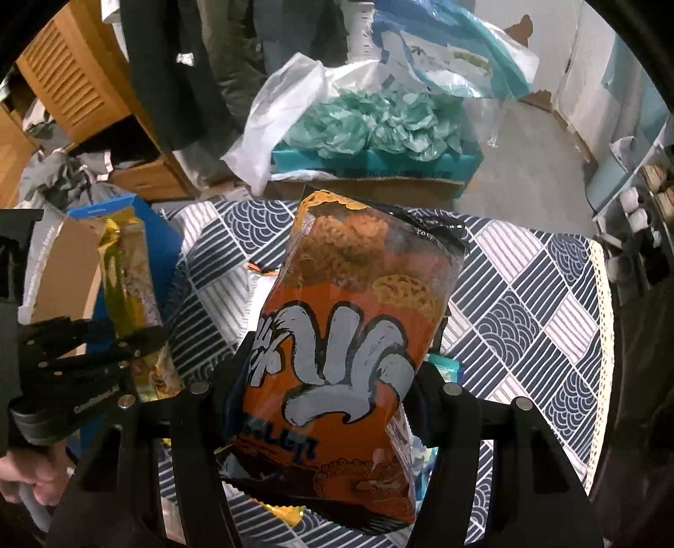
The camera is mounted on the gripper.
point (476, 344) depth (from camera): 24.2 cm
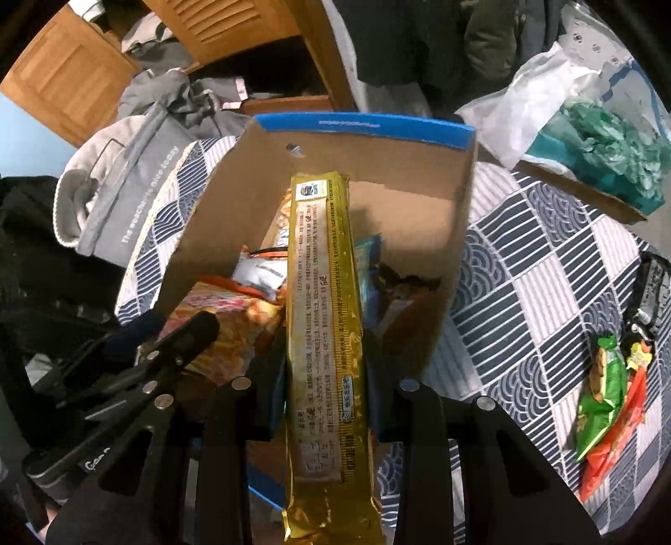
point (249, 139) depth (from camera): 24.7 cm
